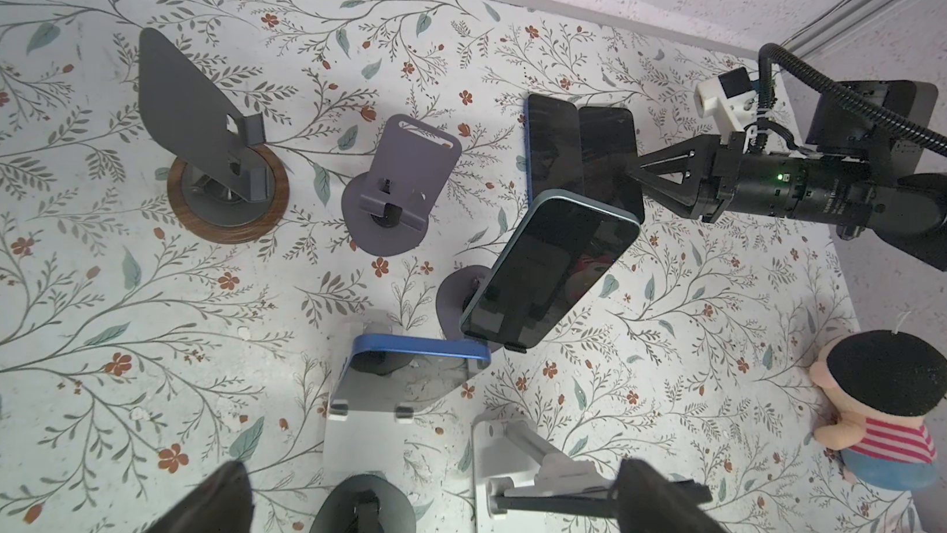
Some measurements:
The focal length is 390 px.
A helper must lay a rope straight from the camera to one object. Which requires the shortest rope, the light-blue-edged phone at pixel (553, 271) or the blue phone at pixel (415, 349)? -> The blue phone.
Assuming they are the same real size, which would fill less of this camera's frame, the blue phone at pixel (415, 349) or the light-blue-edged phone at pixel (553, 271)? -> The light-blue-edged phone.
